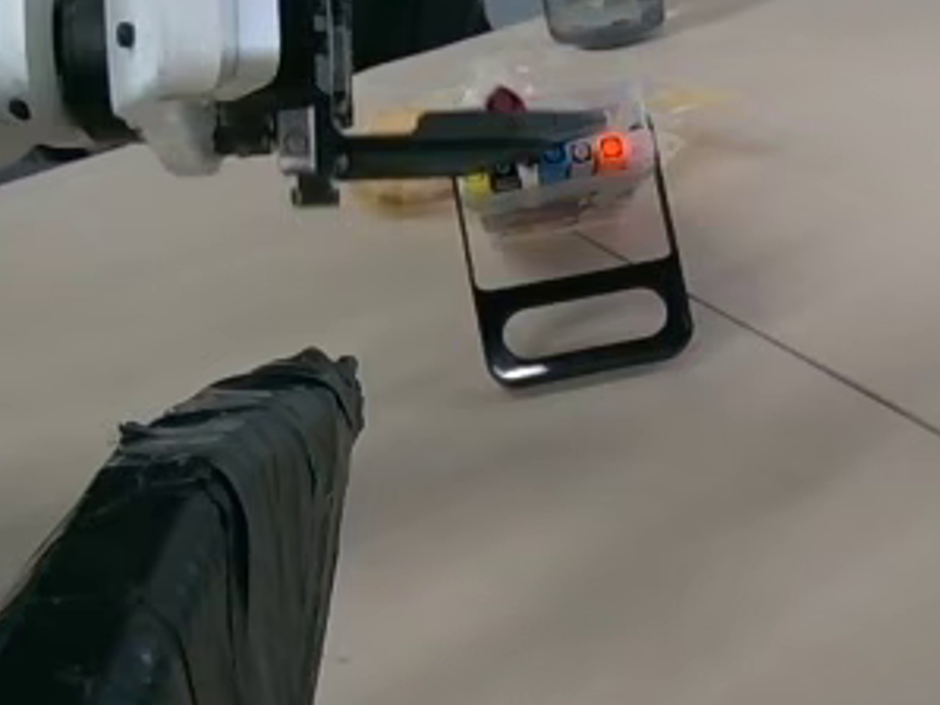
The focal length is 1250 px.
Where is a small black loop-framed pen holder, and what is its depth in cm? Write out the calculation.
Location: (573, 247)
Opposite edges: (467, 254), (672, 219)
Size in the image = √((672 − 467)² + (254 − 219)²) = 208 px
True size ≈ 7.6 cm
Distance from the camera = focal length × true size / size in the image = 1250 × 7.6 / 208 = 45.7 cm
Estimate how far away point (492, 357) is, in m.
0.44
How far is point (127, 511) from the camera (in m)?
0.07
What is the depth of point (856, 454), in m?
0.39
